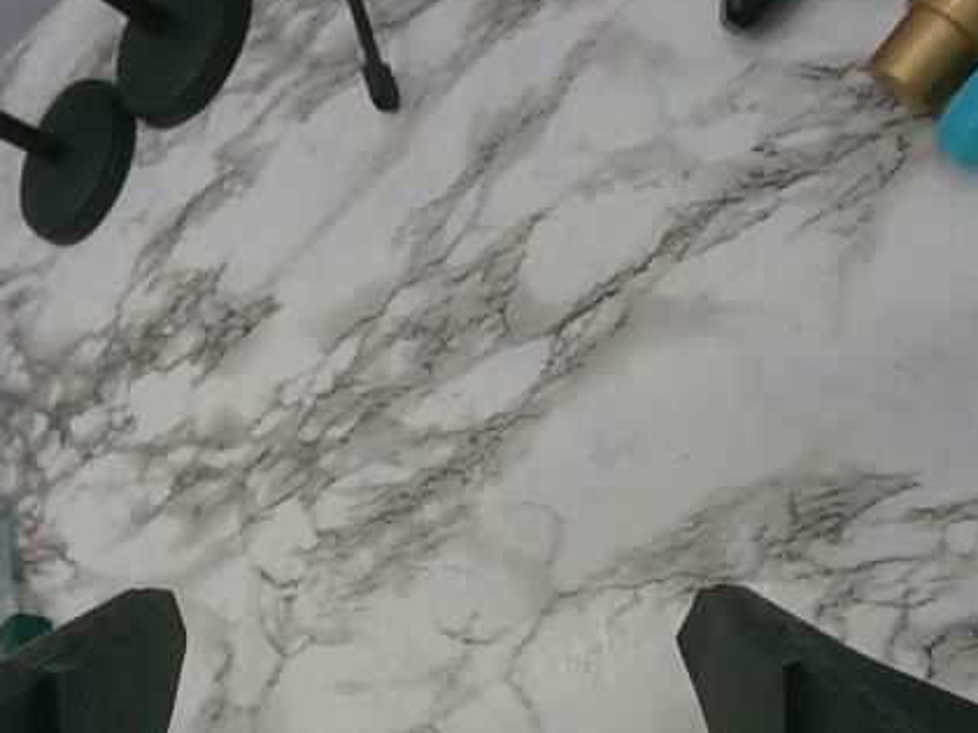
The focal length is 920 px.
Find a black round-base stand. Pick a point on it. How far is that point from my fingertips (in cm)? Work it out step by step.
Where the fingertips would meet: at (434, 612), depth ≈ 14.9 cm
Black round-base stand: at (71, 189), depth ≈ 57.2 cm
Ahead = object depth - fingertip depth = 57.2 - 14.9 = 42.3 cm
Right of the fingertips ≈ -24.6 cm
Down from the fingertips ≈ -21.0 cm
Total distance = √(ahead² + right² + down²) = √(42.3² + (-24.6)² + (-21.0)²) = 53.2 cm
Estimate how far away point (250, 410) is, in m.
0.46
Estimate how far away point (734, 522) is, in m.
0.31
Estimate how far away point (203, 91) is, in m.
0.52
